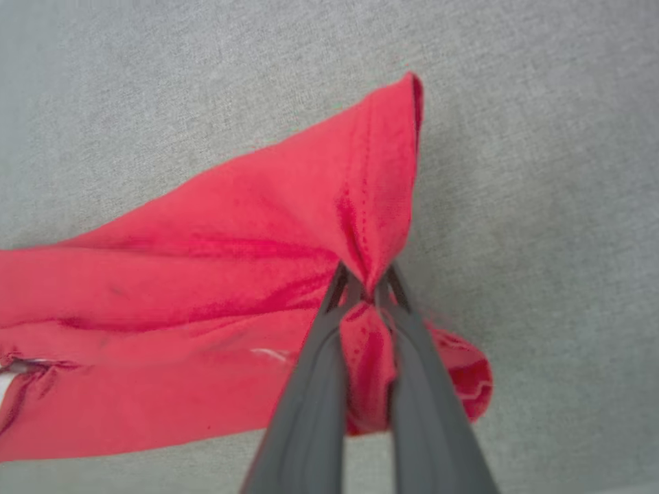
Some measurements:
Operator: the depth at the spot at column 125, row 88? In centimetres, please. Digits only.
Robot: 22.2
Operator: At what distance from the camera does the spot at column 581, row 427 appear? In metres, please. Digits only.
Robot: 0.127
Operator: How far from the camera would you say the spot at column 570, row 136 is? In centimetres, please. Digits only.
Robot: 12.7
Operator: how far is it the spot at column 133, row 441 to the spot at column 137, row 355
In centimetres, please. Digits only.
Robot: 6.7
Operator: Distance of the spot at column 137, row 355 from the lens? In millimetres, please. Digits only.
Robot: 184
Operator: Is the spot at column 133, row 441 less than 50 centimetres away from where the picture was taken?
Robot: Yes.
